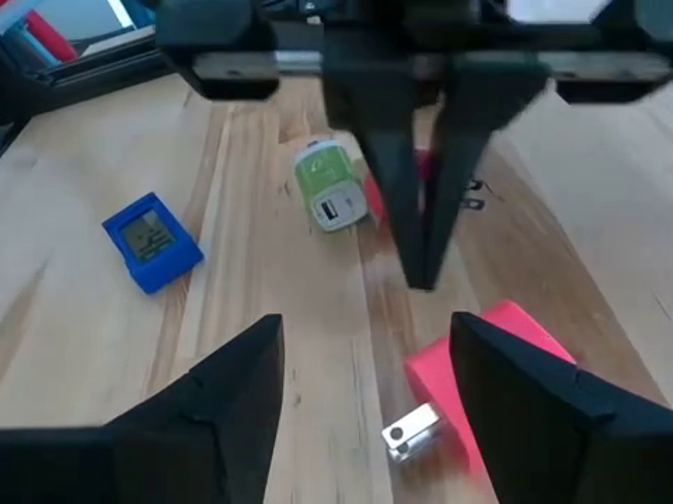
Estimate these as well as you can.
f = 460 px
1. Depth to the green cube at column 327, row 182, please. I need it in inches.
About 8.2 in.
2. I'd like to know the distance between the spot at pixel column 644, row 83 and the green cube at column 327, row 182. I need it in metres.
0.128 m or so.
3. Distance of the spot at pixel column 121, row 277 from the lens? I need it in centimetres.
The depth is 24.4 cm.
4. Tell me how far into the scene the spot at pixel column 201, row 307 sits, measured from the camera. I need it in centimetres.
Roughly 21.4 cm.
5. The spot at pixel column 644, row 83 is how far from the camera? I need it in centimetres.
16.5 cm or so.
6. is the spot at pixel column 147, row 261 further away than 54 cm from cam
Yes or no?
No.
